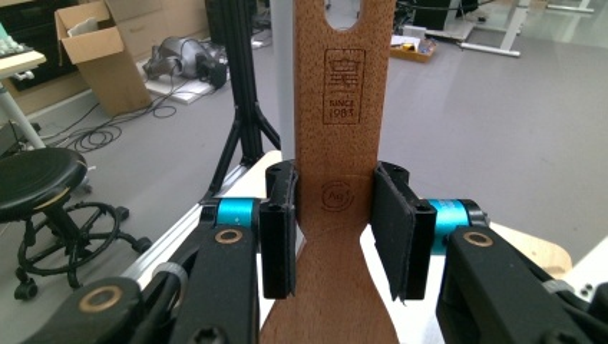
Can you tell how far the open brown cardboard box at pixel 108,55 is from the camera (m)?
1.688 metres.
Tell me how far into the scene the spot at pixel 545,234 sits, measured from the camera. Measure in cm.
127.1 centimetres.
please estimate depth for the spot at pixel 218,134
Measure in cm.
184.7 centimetres.
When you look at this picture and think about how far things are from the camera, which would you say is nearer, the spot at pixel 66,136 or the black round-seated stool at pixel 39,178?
The black round-seated stool at pixel 39,178.
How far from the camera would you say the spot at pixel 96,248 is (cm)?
119.0 centimetres.
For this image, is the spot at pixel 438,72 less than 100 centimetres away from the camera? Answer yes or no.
No.
